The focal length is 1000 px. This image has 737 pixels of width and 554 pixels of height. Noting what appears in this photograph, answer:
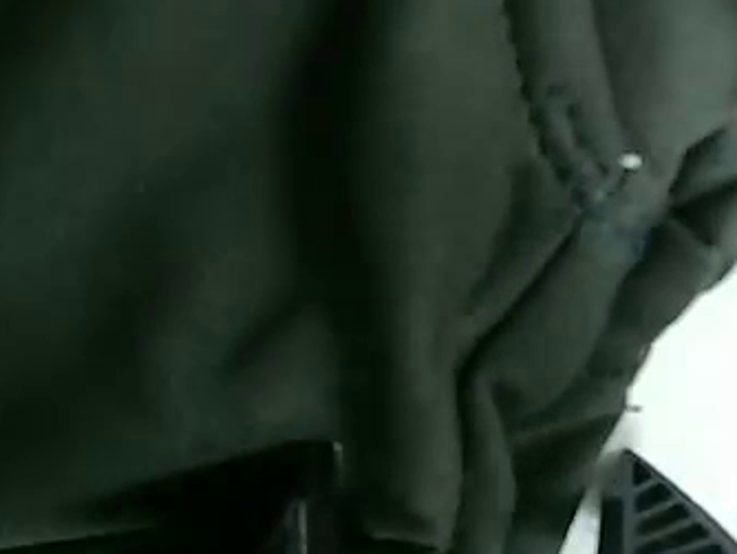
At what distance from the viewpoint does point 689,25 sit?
0.101 m

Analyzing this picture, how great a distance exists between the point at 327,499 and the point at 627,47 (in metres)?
0.062

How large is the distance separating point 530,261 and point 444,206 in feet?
0.038

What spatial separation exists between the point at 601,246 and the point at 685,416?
0.076 feet

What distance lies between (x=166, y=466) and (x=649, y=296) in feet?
0.197

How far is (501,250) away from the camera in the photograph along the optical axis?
0.363 ft

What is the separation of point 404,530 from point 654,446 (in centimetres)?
3.2

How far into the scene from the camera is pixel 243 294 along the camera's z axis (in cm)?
11.5

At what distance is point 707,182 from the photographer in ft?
0.352

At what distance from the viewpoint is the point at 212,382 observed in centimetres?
11.8

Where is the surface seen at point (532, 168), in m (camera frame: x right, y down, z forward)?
(0.017, -0.011, 0.107)

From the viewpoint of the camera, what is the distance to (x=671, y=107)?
0.339ft

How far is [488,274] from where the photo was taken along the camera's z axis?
11.2cm

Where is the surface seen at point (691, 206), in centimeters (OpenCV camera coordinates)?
(3.5, -0.8, 10.9)

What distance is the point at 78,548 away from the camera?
12.3cm

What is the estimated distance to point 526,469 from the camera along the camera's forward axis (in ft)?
0.400

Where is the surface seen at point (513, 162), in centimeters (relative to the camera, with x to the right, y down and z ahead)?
(1.5, -1.2, 10.7)

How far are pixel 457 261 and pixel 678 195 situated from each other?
2.5 cm
